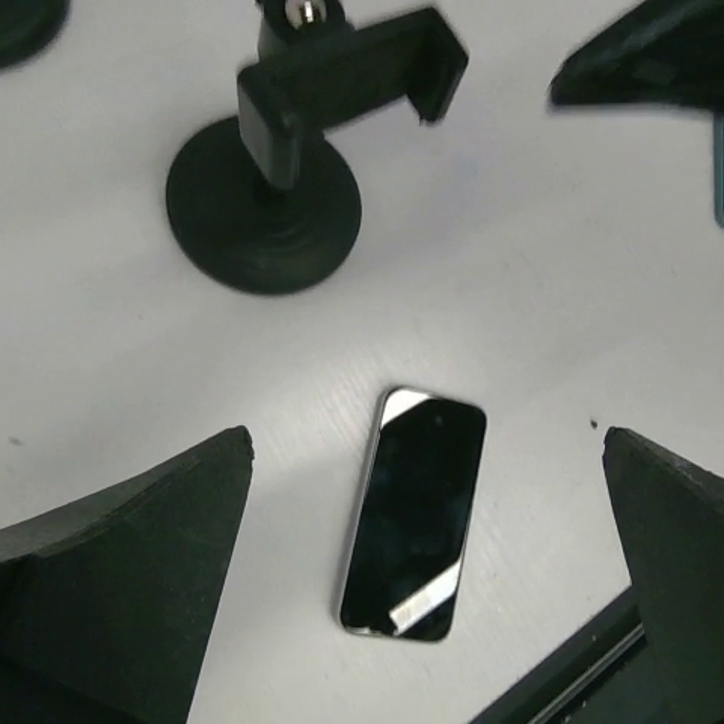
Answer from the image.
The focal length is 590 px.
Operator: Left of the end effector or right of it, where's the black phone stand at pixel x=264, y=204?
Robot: Should be left.
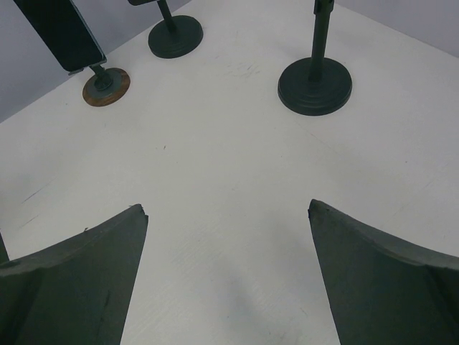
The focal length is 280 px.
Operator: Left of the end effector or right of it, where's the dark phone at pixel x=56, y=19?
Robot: Should be left.
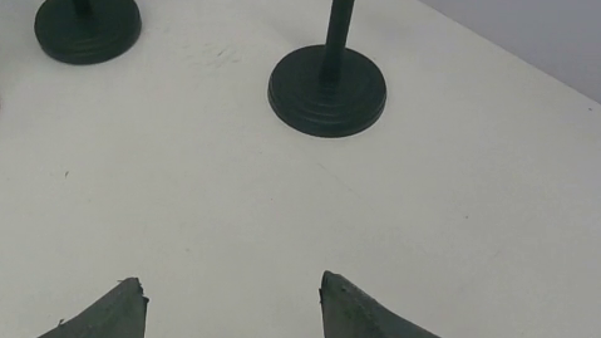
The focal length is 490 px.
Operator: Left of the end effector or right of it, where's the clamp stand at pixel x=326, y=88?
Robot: Should be right.
